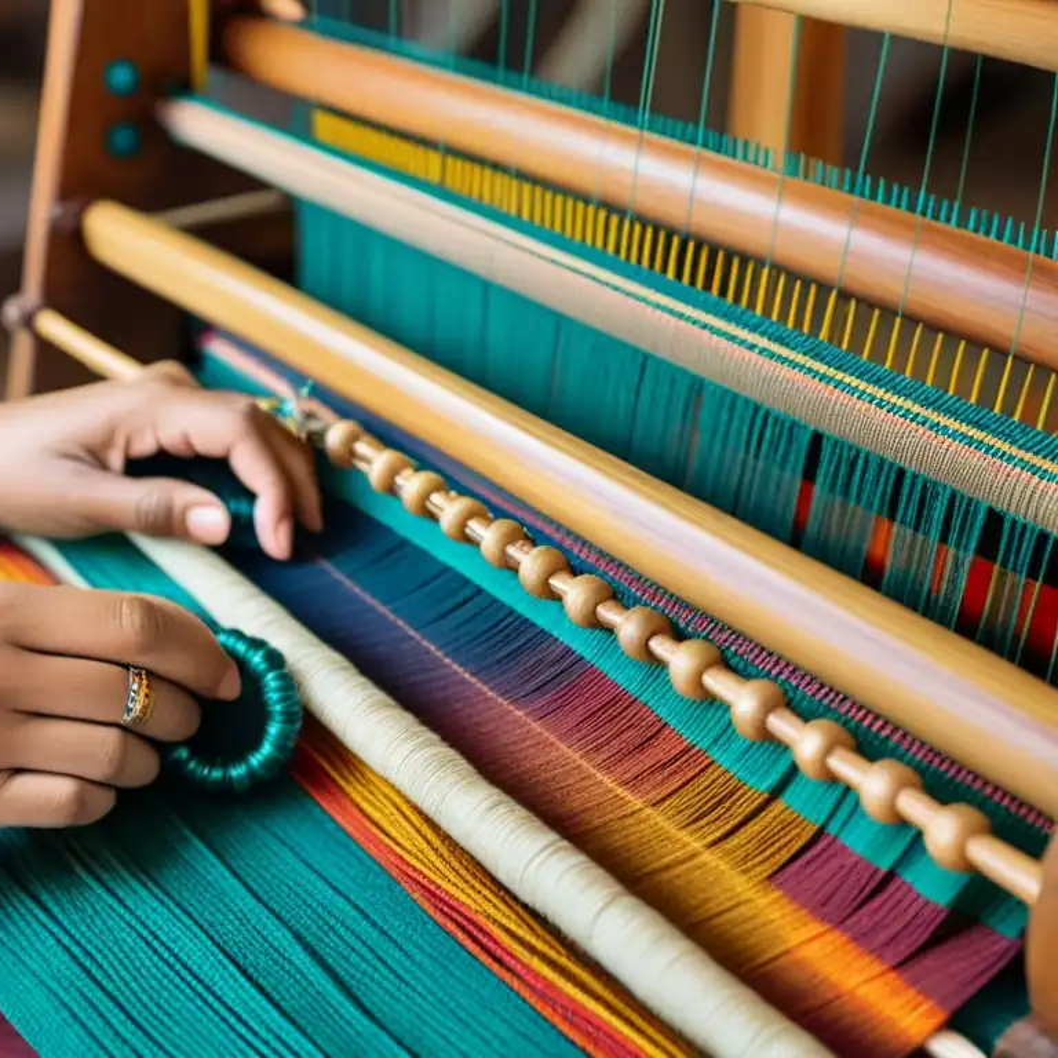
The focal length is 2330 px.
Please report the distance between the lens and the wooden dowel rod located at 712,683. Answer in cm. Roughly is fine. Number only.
90
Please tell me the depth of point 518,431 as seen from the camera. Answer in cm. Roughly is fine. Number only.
102
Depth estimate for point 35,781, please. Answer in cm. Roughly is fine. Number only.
96
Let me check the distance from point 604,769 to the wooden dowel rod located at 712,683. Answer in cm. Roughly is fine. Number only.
9
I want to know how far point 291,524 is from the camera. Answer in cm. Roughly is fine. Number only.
112
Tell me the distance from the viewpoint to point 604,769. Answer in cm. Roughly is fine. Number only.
97
